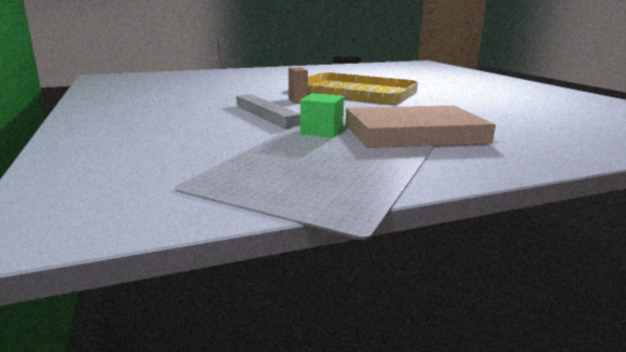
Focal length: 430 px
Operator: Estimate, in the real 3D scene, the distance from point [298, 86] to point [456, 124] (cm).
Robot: 34.1 cm
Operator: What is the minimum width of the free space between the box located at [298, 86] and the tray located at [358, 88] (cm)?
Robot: 3.4 cm
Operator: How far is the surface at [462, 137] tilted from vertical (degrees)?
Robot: 0°
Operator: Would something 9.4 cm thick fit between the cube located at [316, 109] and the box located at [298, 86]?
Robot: yep
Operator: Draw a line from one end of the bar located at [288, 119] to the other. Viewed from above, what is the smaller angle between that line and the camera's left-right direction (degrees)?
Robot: 56°
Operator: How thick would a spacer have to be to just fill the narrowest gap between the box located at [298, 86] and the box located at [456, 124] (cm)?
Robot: 17.9 cm
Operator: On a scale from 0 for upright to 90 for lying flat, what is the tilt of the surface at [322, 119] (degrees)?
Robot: 0°
